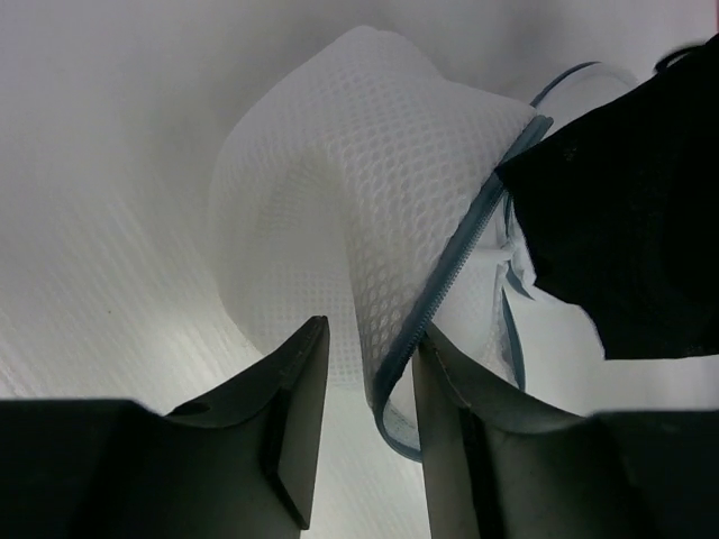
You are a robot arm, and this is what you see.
In camera coordinates, the surface at (x=62, y=382) has a depth of 18.7 centimeters.
In camera coordinates, the surface at (x=272, y=29) has a depth of 20.0 centimeters.
In camera coordinates, the surface at (x=316, y=283) has a depth of 16.8 centimeters.
In camera coordinates, the surface at (x=538, y=51) has a depth of 27.6 centimeters.
